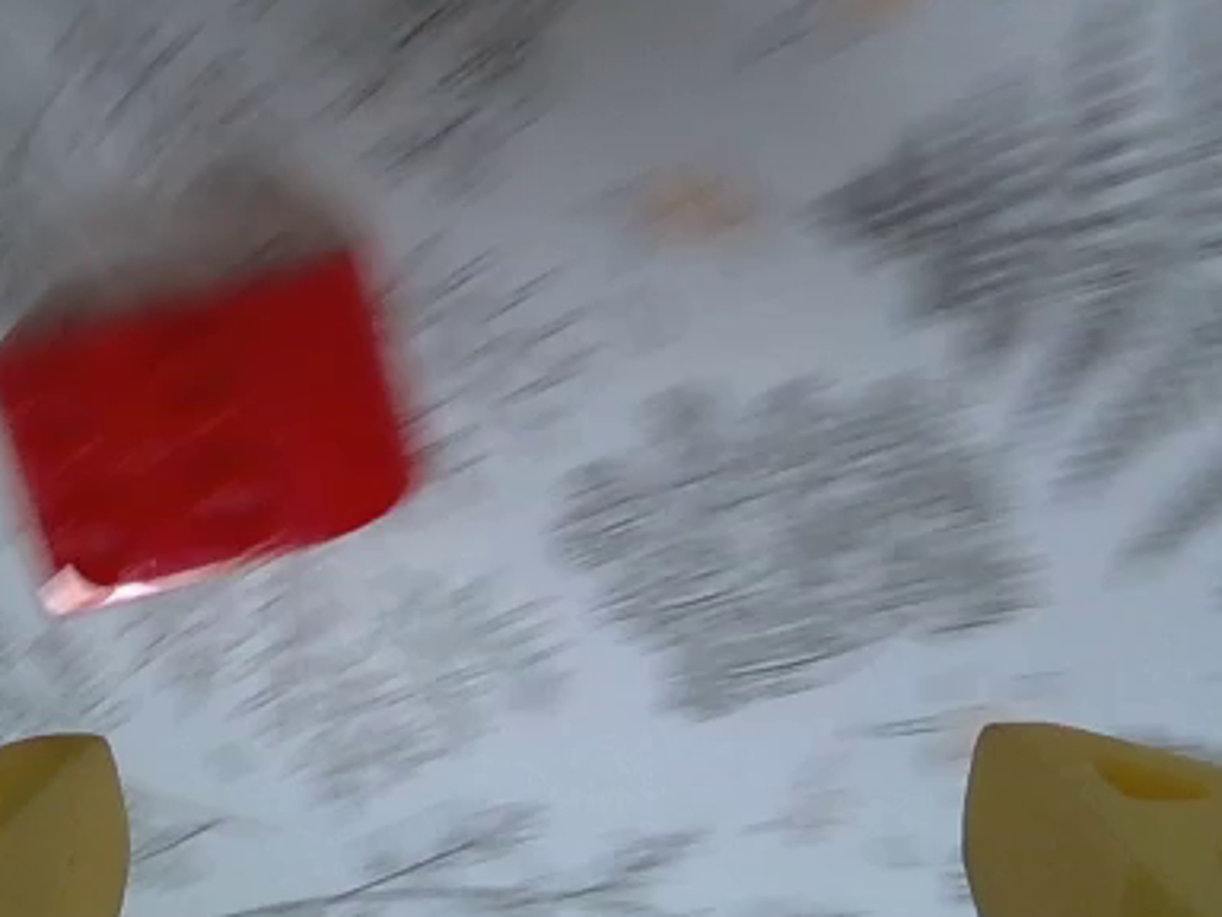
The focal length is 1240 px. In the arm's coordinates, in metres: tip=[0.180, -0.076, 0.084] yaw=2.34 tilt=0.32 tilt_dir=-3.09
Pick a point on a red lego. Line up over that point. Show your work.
Red lego: at (205, 431)
Going straight down, the gripper lands at: (418, 467)
Offset right in the image ≈ -0.026 m
Offset up in the image ≈ 0.013 m
Image right, in the arm's axes = (cos(yaw), sin(yaw)) = (cos(2.34), sin(2.34)) = (-0.696, 0.718)
Image up, in the arm's axes = (-sin(yaw), cos(yaw)) = (-0.718, -0.696)
Move = offset right × image right + offset up × image up = -0.026 × (-0.696, 0.718) + 0.013 × (-0.718, -0.696) = (0.009, -0.028) m
Goal = tip + move = (0.180, -0.076) + (0.009, -0.028) = (0.189, -0.104) m
Length of the move = √(0.009² + (-0.028)²) = 0.029 m
Lined up before moving (within 0.02 m)? 0.029 ≥ 0.02, so no
